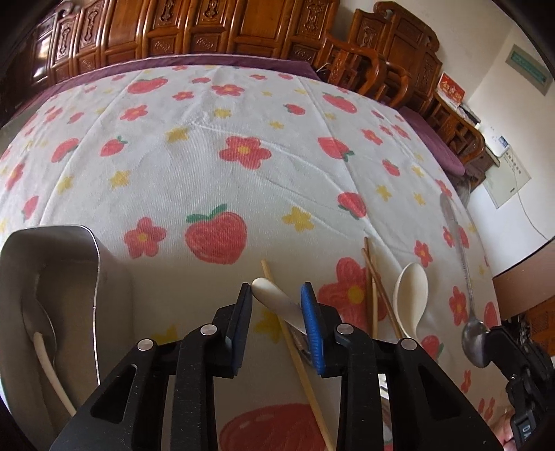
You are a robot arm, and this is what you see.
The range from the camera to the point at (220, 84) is 292 mm.
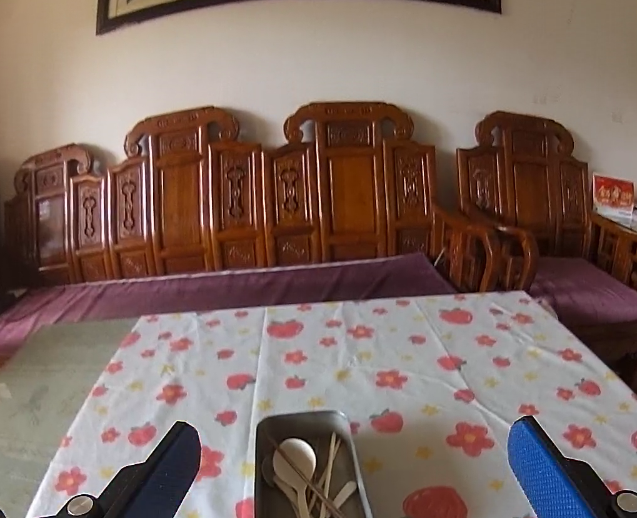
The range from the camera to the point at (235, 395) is 605 mm.
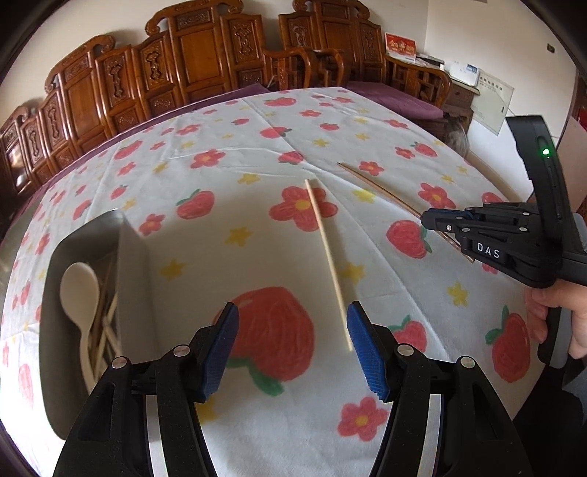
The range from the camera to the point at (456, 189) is 263 mm.
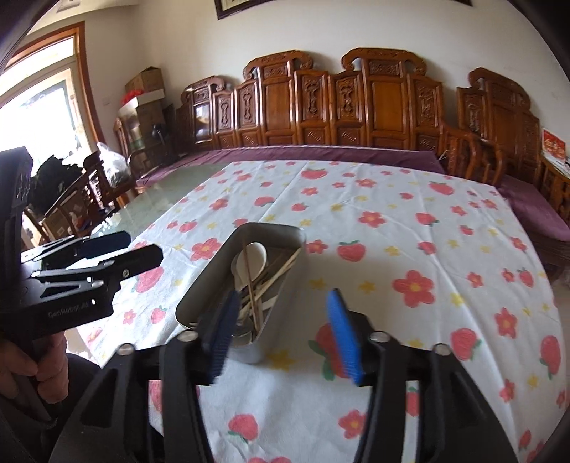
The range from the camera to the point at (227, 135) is 1524 mm.
